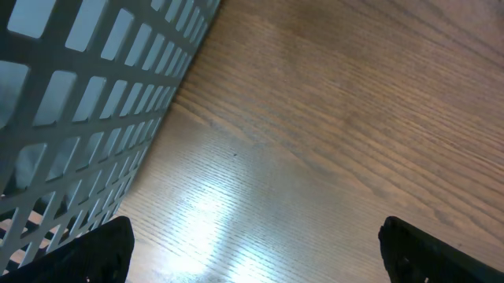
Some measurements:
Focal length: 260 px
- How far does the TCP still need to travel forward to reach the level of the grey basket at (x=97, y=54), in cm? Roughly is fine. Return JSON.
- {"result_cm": 6}
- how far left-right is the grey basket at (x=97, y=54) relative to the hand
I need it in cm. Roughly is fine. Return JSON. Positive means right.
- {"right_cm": -7}
